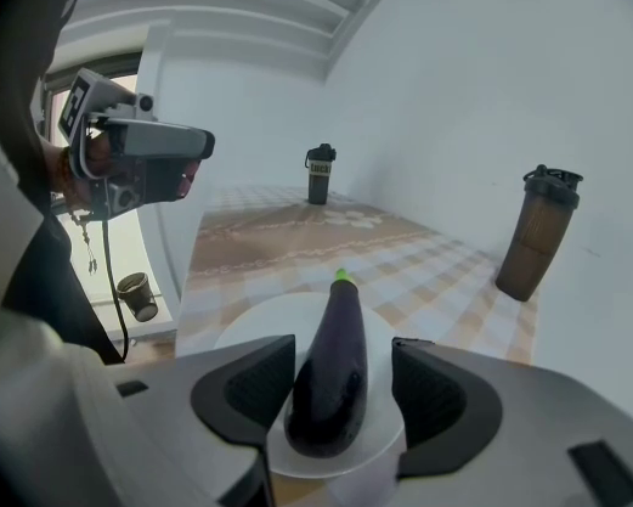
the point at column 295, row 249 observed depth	13 inches.
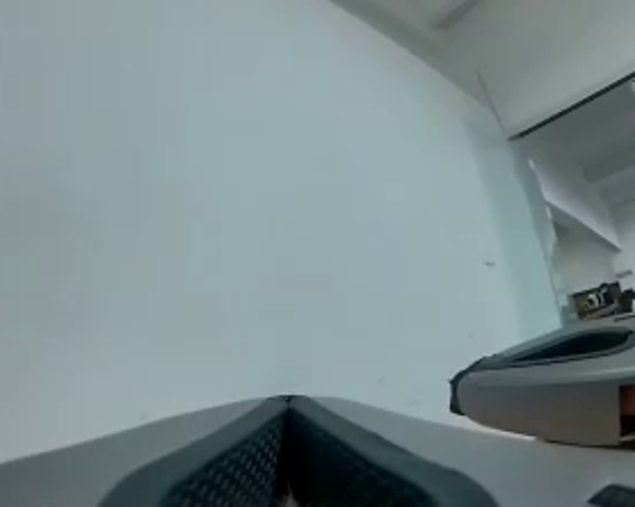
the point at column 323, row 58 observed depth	44 inches.
